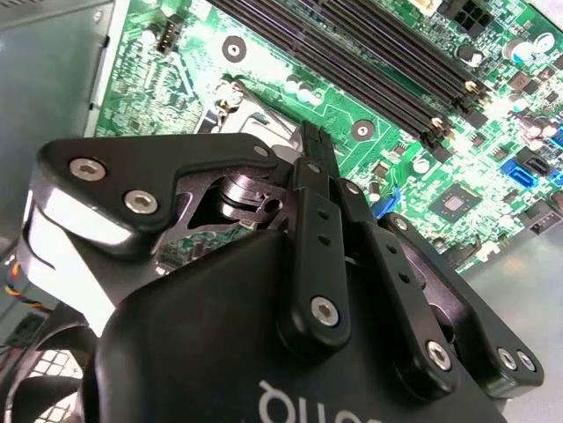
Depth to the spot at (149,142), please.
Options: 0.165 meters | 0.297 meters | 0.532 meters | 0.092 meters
0.092 meters
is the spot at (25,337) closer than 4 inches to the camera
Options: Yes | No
No
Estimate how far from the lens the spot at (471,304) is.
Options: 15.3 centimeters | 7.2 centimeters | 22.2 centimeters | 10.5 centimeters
10.5 centimeters
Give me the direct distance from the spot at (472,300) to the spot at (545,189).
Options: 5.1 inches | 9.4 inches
5.1 inches
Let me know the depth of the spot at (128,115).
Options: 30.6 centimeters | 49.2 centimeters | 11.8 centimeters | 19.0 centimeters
19.0 centimeters
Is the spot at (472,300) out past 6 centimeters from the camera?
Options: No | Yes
Yes
